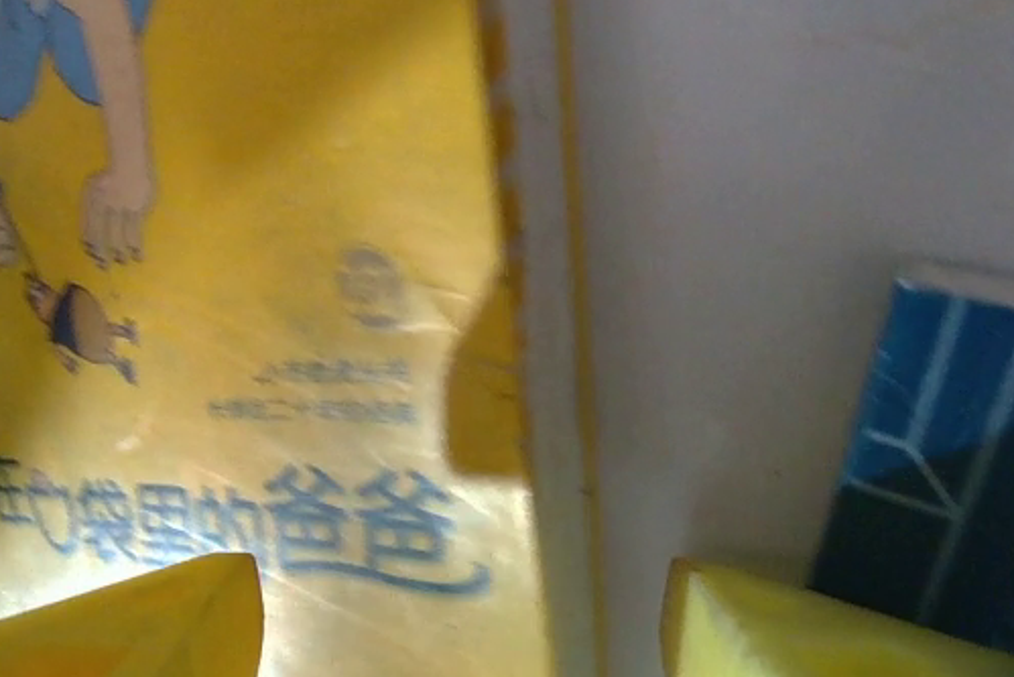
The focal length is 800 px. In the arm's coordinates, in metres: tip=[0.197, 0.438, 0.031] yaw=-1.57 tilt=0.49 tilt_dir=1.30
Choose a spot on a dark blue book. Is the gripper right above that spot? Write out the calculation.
Dark blue book: at (970, 511)
Going straight down, the gripper lands at: (492, 559)
Gap right in the image ≈ 0.048 m
Gap up in the image ≈ 0.020 m
Image right, in the arm's axes = (cos(yaw), sin(yaw)) = (cos(-1.57), sin(-1.57)) = (0.001, -1.000)
Image up, in the arm's axes = (-sin(yaw), cos(yaw)) = (1.000, 0.001)
Move = gap right × image right + gap up × image up = 0.048 × (0.001, -1.000) + 0.020 × (1.000, 0.001) = (0.020, -0.048) m
Target = tip + move = (0.197, 0.438) + (0.020, -0.048) = (0.217, 0.390) m
Length of the move = √(0.020² + (-0.048)²) = 0.052 m
Lined up (within 0.02 m)? 0.052 ≥ 0.02, so no
